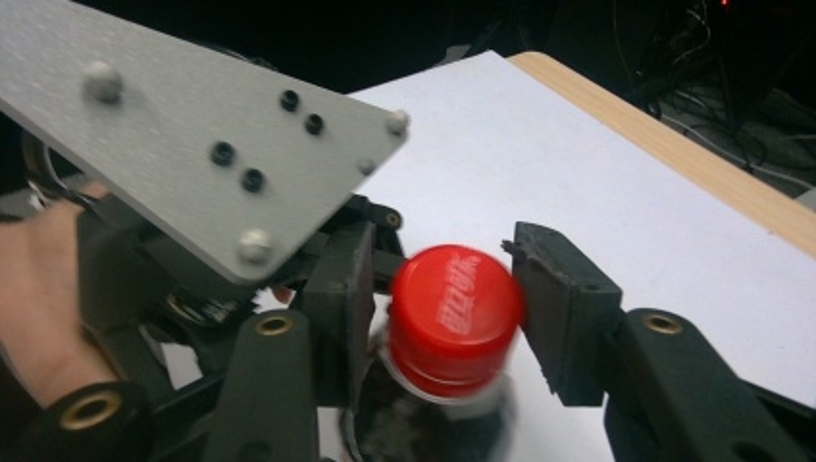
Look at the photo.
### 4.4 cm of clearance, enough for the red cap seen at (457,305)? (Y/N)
Y

